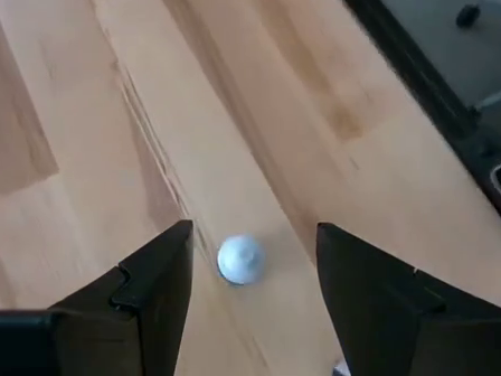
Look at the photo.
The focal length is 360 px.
Q1. What left-right and up-down translation of the end effector aligns it with the small white-capped food coloring bottle, leaving depth alone? Use mm. Answer in JSON. Use signs: + is right and up.
A1. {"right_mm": -6, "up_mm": -12}

Q2. What's the approach distance from the fingertips to the small white-capped food coloring bottle? Use mm. Answer in JSON.
A2. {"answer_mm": 10}

